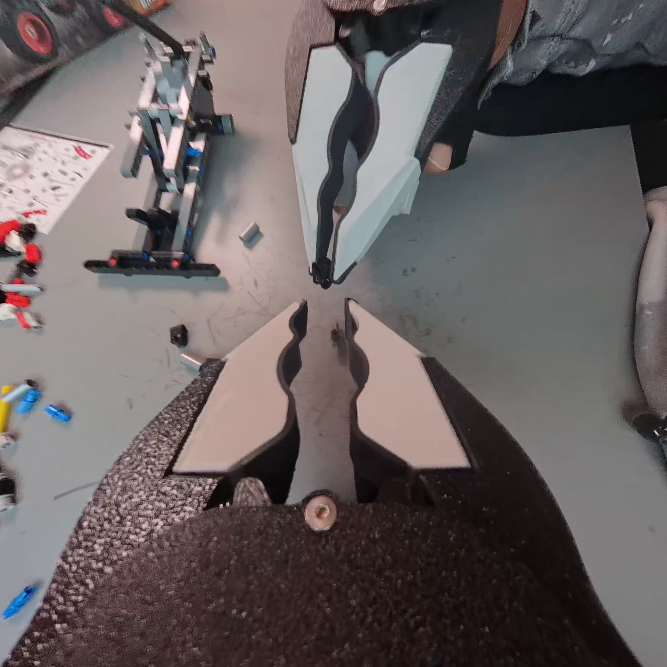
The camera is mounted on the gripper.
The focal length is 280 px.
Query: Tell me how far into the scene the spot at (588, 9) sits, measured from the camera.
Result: about 7.1 inches
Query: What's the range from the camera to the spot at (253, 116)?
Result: about 10.5 inches
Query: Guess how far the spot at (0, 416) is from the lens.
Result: about 7.0 inches
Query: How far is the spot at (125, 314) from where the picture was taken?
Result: about 8.0 inches
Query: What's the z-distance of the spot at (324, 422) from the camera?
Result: about 6.5 inches
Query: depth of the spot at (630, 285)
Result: about 7.0 inches
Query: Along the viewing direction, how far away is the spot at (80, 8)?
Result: about 12.1 inches
